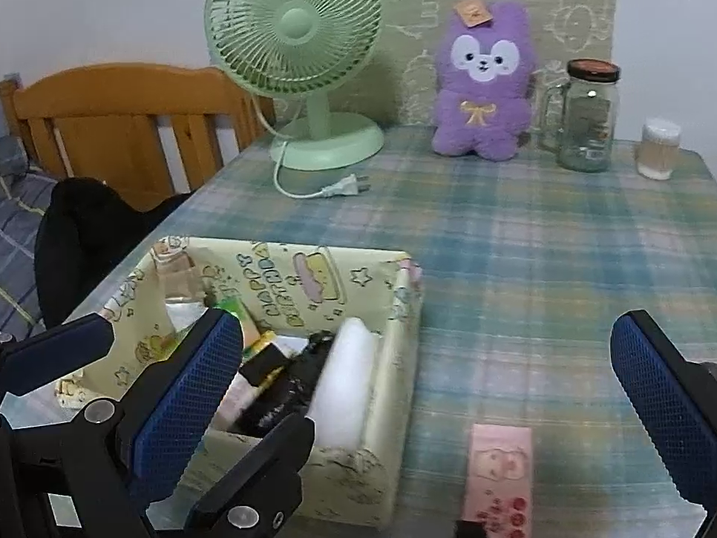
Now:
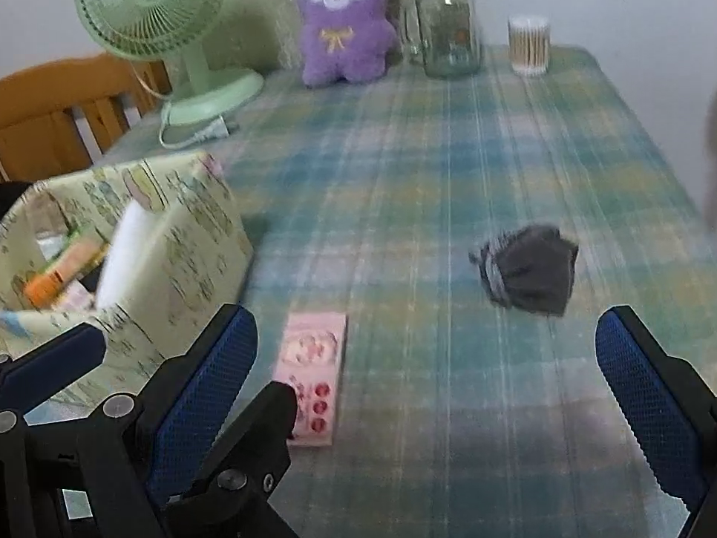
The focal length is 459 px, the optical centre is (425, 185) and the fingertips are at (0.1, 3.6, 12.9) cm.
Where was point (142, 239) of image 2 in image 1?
[369, 367]
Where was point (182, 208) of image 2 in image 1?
[400, 325]
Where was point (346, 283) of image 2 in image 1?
[522, 395]
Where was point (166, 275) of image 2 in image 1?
[393, 405]
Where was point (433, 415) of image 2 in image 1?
[612, 523]
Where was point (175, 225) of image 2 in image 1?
[398, 349]
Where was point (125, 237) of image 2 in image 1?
[350, 363]
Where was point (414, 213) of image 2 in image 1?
[577, 325]
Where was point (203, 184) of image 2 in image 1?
[409, 293]
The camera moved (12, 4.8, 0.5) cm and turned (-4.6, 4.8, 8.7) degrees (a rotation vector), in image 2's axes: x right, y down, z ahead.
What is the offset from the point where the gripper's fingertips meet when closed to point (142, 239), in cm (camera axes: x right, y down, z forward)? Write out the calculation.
Match in image 1: (369, 367)
Lens distortion: too large to triangulate
Depth by eye ≈ 21.2 cm
Right of the camera ≈ -15.3 cm
Down from the camera ≈ 2.9 cm
Offset = (right, down, depth) - fingertips = (-15.3, 2.9, 21.2) - (0.1, 3.6, 12.9) = (-15.4, -0.7, 8.3) cm
Between the fingers? no
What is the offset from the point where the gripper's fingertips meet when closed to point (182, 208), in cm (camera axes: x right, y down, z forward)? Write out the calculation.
Match in image 1: (400, 325)
Lens distortion: too large to triangulate
Depth by eye ≈ 24.5 cm
Right of the camera ≈ -14.4 cm
Down from the camera ≈ 1.3 cm
Offset = (right, down, depth) - fingertips = (-14.4, 1.3, 24.5) - (0.1, 3.6, 12.9) = (-14.5, -2.3, 11.6) cm
Between the fingers? no
